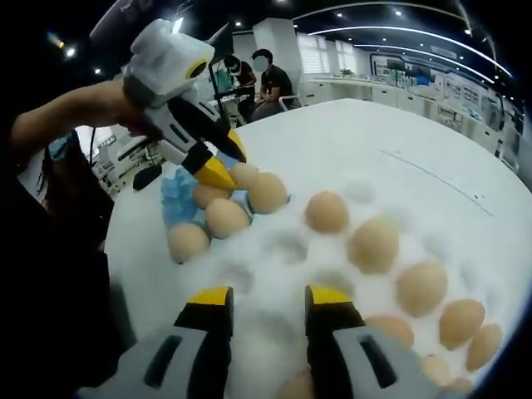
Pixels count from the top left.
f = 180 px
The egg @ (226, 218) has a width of 0.038 metres.
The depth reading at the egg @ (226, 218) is 0.163 metres.
